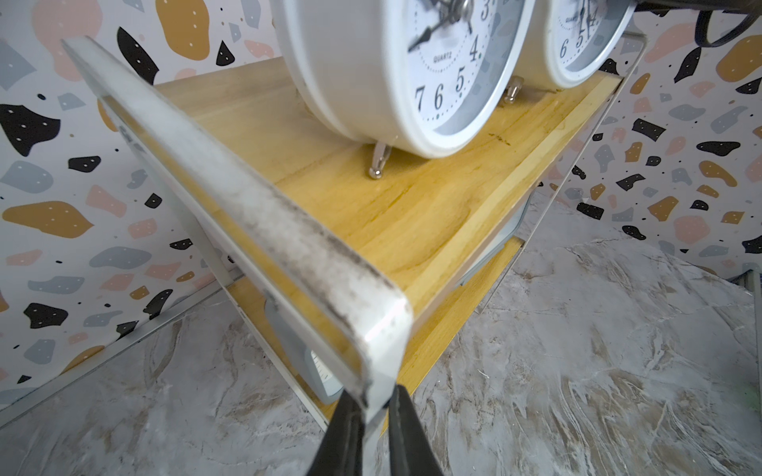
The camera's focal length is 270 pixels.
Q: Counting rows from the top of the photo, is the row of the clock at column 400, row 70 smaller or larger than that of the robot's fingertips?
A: smaller
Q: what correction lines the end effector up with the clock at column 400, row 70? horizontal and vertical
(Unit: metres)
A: right by 0.006 m, up by 0.095 m
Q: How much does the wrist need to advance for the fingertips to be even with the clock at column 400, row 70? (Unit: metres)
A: about 0.018 m
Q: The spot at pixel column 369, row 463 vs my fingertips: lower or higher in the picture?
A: lower
